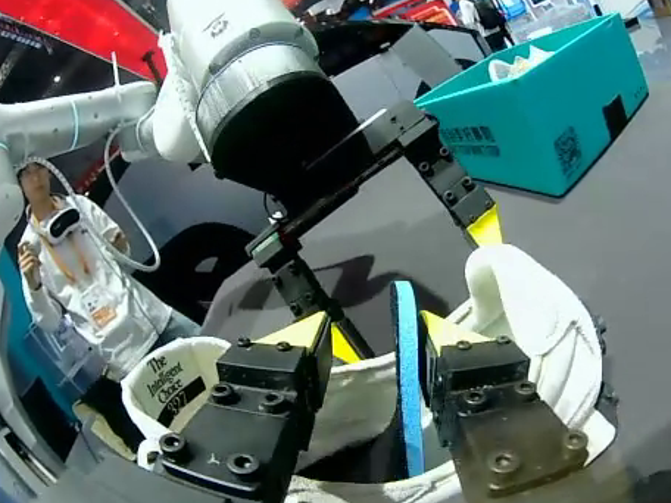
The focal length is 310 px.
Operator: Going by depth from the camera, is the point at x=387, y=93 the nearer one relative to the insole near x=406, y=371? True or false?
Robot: false
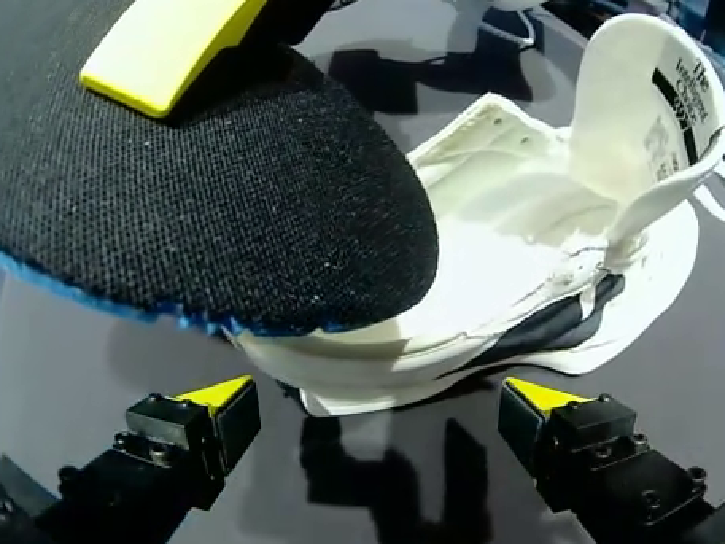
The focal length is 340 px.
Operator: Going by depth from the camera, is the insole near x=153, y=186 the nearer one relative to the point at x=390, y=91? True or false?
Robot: true
